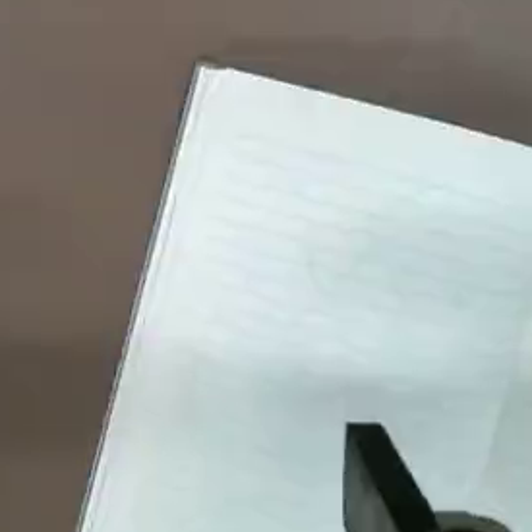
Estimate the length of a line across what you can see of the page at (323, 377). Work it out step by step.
Actual size ≈ 14.2 cm
Endpoints: (132, 328), (495, 421)
Size in the image = √((495 - 132)² + (421 - 328)²) = 375 px
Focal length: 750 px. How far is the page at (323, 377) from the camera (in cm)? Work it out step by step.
Distance from the camera = focal length × actual size / size in the image = 750 × 14.2 / 375 = 28.4 cm
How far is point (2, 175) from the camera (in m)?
0.286
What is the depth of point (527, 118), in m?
0.281
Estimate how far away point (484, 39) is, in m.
0.279
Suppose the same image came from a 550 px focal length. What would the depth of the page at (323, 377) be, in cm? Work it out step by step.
Distance from the camera = focal length × actual size / size in the image = 550 × 14.2 / 375 = 20.8 cm
